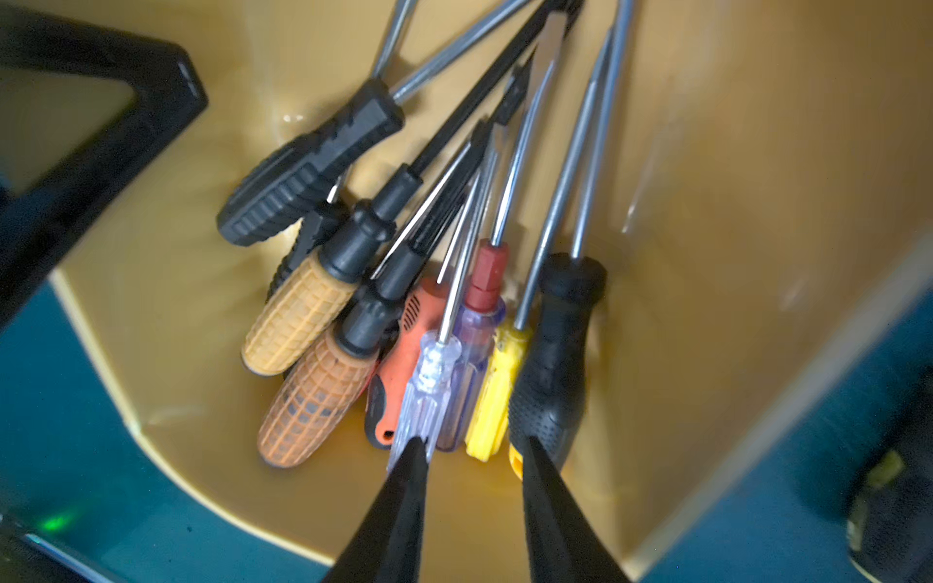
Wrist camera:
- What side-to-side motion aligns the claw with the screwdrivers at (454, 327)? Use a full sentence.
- With respect to the gripper tips, the lateral displacement of the screwdrivers at (454, 327) is 0.5 cm left.
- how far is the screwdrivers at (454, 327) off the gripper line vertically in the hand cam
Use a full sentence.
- In tool coordinates, the vertical delta from the gripper's pointing axis to the screwdrivers at (454, 327) is 1.7 cm up.
